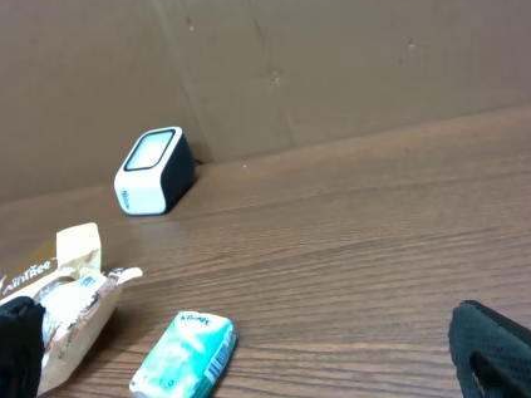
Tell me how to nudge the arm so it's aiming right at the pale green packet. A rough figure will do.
To point right at the pale green packet, I need to shift 2 in left and 7 in down.
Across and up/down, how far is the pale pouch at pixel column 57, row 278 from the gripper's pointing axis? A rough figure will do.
Aligning the claw with the pale pouch at pixel column 57, row 278 in the gripper frame takes 8 in left and 7 in down.
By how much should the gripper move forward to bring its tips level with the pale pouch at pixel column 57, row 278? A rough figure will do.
Measured along the approach axis, the fingertips are short of the pale pouch at pixel column 57, row 278 by 10 in.
